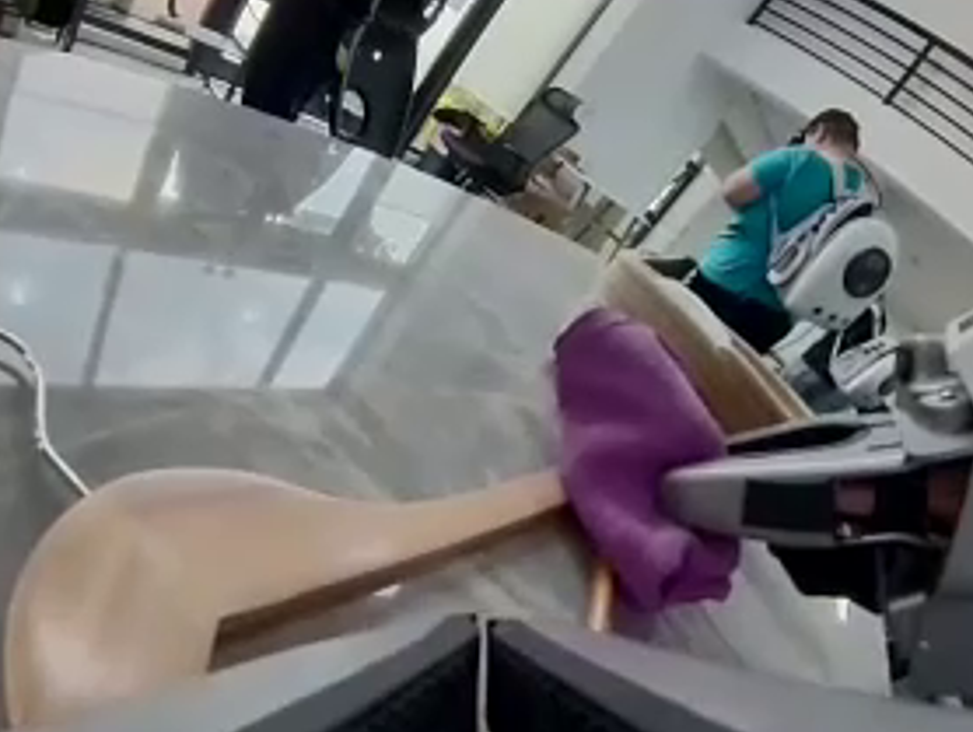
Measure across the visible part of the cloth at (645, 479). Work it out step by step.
Actual span ≈ 13.5 cm
Edge pixels: (624, 315), (663, 611)
Span in the image = √((663 - 624)² + (611 - 315)²) = 299 px
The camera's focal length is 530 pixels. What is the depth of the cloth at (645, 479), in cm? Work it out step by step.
Depth = focal length · actual span / span in the image = 530 · 13.5 / 299 = 23.9 cm
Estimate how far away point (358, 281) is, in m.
0.306
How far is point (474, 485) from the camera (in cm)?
22.8
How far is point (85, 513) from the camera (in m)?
0.108
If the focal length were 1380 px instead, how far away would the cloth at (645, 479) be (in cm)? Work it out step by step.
Depth = focal length · actual span / span in the image = 1380 · 13.5 / 299 = 62.3 cm
